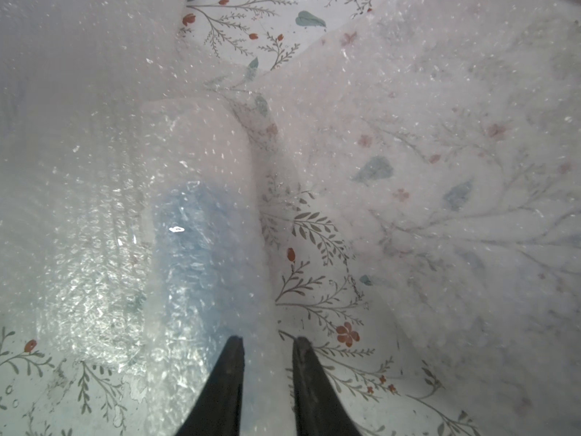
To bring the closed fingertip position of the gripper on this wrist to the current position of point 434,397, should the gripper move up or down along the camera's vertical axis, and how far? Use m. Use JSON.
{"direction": "down", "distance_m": 0.054}

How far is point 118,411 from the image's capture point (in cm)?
16.4

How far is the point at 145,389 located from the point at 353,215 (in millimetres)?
193

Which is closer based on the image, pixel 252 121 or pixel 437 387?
pixel 437 387

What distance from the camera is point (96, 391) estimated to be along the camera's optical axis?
167 millimetres

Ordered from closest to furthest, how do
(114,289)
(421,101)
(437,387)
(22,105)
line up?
(437,387) → (114,289) → (421,101) → (22,105)

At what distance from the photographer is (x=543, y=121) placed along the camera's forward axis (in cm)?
20.4

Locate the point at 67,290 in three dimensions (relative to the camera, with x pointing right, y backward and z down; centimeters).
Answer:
(-18.5, -18.5, 5.6)

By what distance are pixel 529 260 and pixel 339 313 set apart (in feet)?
0.43

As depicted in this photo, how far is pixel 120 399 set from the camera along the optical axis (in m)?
0.17

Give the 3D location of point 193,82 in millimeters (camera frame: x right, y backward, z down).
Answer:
(-98, -231, -126)

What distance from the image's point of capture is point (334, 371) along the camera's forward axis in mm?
166

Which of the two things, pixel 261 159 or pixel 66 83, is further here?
pixel 66 83

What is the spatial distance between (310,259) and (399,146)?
11.1 cm

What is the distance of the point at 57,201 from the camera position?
20.5 centimetres

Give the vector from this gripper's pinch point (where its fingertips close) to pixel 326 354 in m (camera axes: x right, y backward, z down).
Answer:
(0.032, -0.074, 0.036)

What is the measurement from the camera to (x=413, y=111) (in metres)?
0.21

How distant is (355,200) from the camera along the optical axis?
0.638 ft

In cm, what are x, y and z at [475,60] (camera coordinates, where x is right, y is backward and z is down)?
(15.6, -22.1, -12.5)

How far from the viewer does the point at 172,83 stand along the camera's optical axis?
0.23m

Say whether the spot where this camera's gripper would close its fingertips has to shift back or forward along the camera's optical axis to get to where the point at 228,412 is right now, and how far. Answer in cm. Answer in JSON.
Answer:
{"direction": "back", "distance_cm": 2.9}

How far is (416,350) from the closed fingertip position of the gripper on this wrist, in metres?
0.12

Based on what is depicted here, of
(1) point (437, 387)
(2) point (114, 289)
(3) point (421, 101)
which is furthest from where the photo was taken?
(3) point (421, 101)

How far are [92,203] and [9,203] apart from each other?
0.292 ft

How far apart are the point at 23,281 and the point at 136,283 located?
4.13 inches

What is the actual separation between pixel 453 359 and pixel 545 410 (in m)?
0.05
